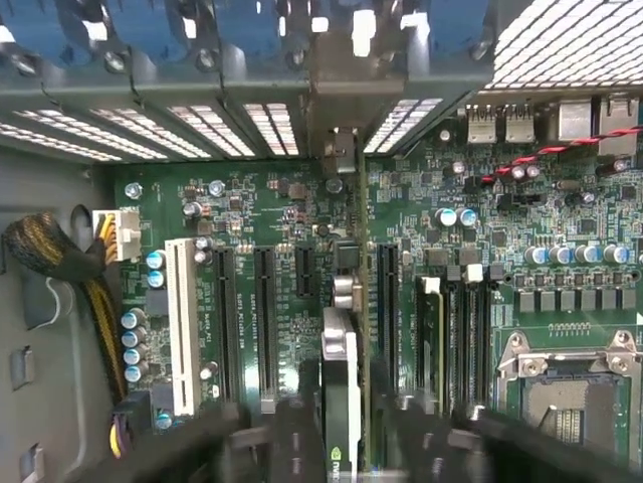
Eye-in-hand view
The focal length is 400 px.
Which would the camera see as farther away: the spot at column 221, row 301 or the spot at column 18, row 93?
The spot at column 221, row 301.
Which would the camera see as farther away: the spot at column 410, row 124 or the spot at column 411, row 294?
The spot at column 411, row 294.
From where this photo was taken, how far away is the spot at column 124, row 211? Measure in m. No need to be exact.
0.18 metres.
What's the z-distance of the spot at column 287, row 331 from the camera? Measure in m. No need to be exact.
0.20 metres.
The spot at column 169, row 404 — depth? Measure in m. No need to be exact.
0.20 metres.
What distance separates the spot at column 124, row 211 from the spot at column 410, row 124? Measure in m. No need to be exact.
0.13 metres.
